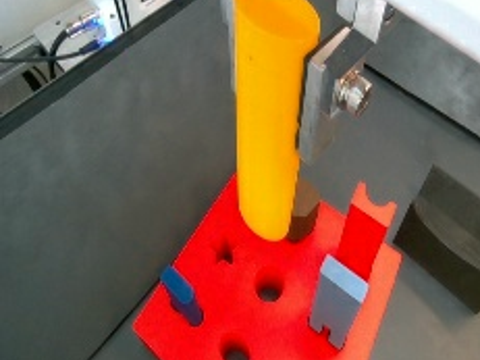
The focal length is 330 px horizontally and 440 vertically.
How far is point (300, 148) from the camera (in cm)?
14.1
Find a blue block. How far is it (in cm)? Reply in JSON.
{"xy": [341, 294], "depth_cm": 27.7}
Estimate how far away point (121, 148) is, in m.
0.407
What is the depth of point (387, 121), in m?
0.568
